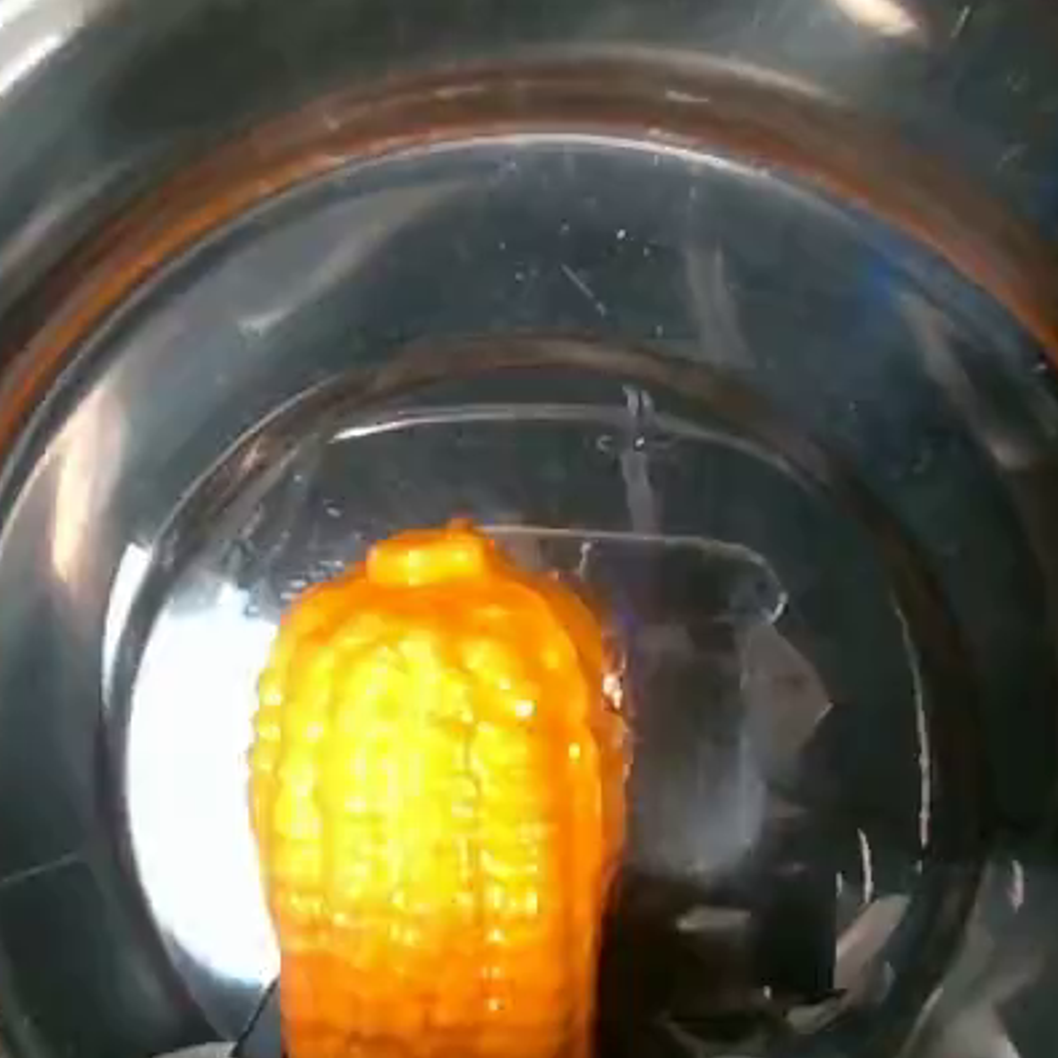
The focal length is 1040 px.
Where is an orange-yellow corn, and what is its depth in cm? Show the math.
Location: (434, 840)
Opposite edges: (265, 893), (610, 893)
Size in pixels = 610 − 265 = 345 px
Actual size ≈ 3.8 cm
Distance = focal length × actual size / size in pixels = 1040 × 3.8 / 345 = 11.5 cm
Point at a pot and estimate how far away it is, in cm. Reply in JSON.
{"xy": [1051, 463], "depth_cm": 15.8}
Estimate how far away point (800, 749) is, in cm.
16.2
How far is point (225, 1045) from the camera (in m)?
0.12
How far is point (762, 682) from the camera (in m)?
0.16
